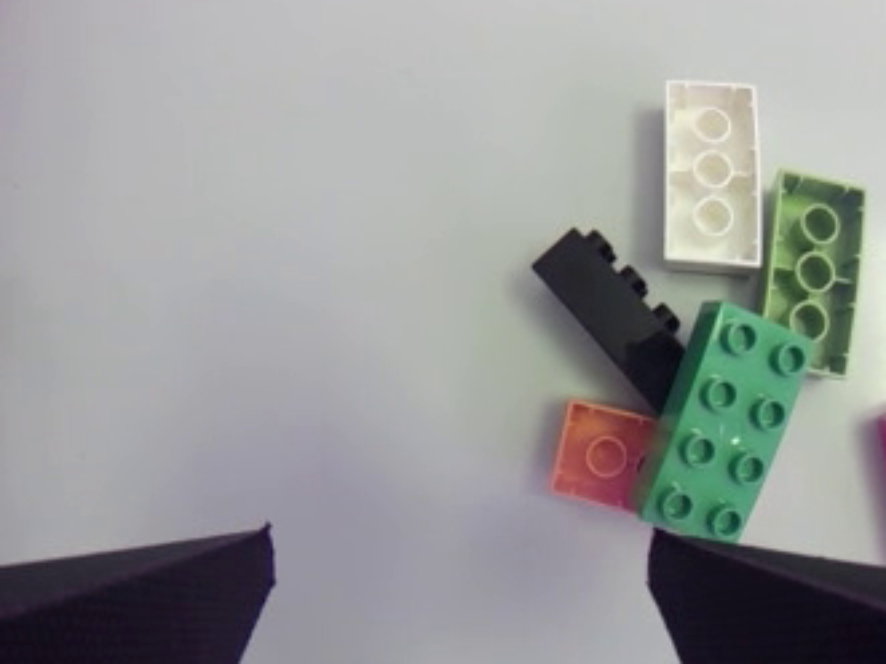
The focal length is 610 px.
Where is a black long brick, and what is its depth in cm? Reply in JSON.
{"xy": [611, 314], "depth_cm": 17.8}
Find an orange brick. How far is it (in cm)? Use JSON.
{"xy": [603, 453], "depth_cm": 19.0}
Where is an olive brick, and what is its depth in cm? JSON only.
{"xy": [812, 266], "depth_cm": 17.1}
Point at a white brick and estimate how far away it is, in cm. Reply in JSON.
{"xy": [713, 172], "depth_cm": 17.7}
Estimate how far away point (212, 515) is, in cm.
26.9
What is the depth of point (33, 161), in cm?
32.7
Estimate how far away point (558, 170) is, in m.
0.212
